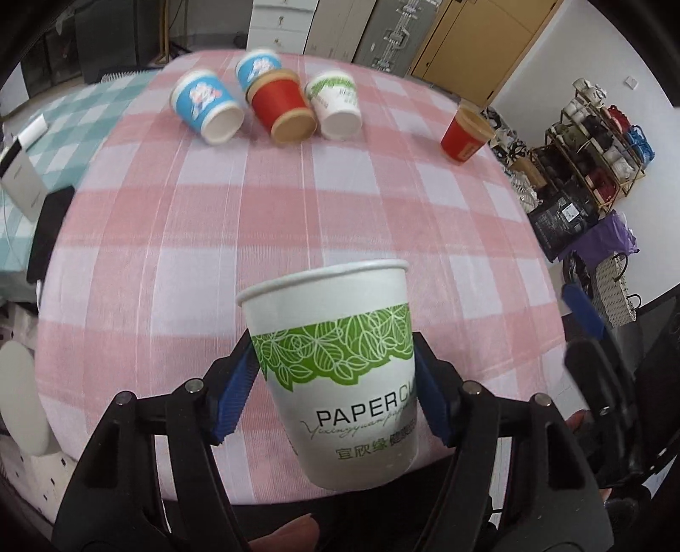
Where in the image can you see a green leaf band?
(340,369)

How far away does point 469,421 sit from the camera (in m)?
0.06

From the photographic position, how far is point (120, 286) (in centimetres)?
17.2

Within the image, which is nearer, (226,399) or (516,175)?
(226,399)

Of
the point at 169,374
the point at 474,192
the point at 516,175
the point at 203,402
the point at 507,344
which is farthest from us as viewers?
the point at 516,175

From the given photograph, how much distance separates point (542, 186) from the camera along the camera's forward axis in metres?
1.22

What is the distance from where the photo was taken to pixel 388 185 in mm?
305

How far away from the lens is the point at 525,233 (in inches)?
14.66

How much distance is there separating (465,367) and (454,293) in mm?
83

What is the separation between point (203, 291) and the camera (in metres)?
0.20

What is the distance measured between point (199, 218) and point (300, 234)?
0.10 meters

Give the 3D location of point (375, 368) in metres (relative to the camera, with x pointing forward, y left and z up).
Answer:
(0.081, -0.014, -0.033)

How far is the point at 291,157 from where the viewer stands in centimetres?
28.1

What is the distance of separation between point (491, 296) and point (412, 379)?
9.98 inches

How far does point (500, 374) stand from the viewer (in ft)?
0.79

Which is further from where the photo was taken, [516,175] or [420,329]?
[516,175]

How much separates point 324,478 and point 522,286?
36.7 centimetres

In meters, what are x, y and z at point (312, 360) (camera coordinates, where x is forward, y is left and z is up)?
(0.082, 0.007, -0.030)
